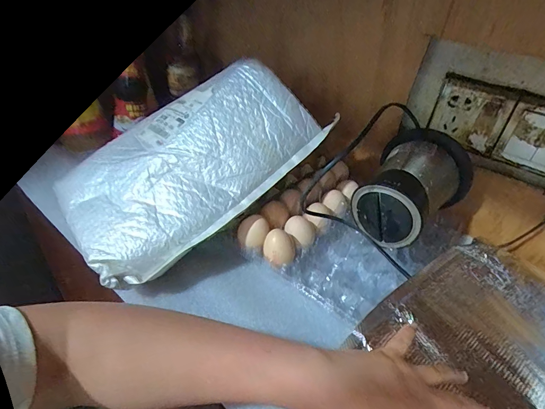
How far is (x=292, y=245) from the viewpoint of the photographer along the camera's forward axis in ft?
1.38

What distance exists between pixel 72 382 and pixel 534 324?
17.84 inches

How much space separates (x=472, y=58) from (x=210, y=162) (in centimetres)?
35.9

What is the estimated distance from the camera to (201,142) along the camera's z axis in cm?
39.9

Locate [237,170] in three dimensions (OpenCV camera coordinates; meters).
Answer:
(-0.042, -0.040, 0.404)

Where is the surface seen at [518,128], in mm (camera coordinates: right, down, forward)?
(315, -97, 433)

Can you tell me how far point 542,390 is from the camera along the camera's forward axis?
311mm

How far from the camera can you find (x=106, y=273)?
0.35m

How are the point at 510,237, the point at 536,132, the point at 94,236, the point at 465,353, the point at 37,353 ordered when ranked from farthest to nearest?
1. the point at 510,237
2. the point at 536,132
3. the point at 94,236
4. the point at 465,353
5. the point at 37,353

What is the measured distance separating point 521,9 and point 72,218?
56.7cm

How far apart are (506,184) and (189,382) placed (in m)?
0.47

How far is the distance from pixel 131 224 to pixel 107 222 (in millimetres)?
28

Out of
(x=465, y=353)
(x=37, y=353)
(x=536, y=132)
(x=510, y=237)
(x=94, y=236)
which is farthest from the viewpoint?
(x=510, y=237)

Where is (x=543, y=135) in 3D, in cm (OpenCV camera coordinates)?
(33.1, -8.4, 41.4)

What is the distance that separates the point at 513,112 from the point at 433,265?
0.740ft

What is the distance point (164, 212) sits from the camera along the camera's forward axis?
384 millimetres

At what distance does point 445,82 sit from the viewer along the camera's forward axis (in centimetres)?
46.4

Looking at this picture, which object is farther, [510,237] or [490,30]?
[510,237]

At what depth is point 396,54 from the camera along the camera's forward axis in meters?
0.47

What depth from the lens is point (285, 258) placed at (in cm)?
40.8

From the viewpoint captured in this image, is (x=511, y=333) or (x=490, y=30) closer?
(x=511, y=333)

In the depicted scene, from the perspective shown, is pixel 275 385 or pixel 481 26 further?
pixel 481 26

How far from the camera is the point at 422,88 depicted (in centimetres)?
48.3
